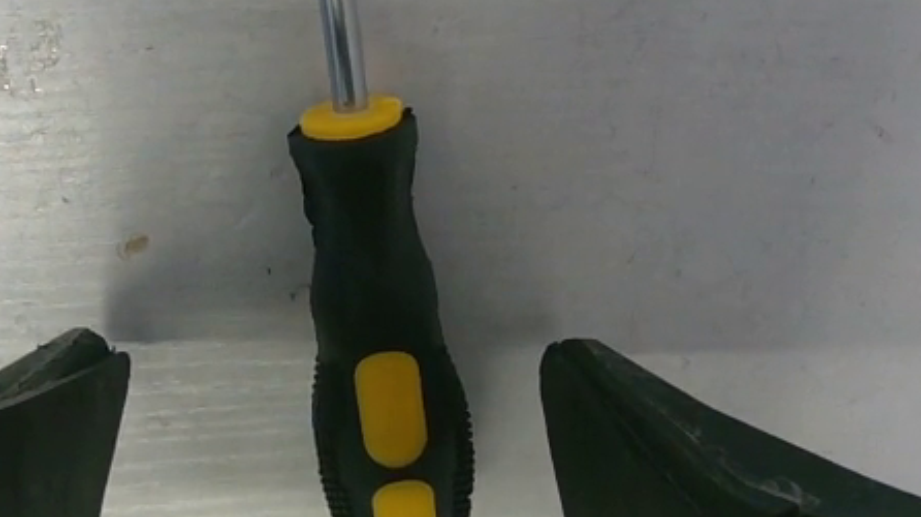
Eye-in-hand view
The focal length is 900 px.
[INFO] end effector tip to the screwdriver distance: 1.8 centimetres
